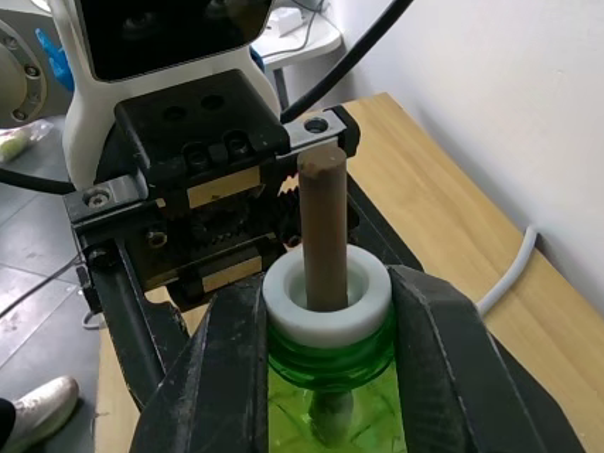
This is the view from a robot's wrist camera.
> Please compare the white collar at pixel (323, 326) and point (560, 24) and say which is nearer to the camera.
Closer: the white collar at pixel (323, 326)
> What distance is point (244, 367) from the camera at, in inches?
About 2.8 inches.
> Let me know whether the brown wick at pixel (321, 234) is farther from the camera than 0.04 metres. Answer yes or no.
Yes.
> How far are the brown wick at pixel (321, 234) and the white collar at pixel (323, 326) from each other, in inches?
The distance is about 0.6 inches.
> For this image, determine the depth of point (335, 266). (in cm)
About 8.8 centimetres.
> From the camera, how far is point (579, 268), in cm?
Maybe 36.3 centimetres.
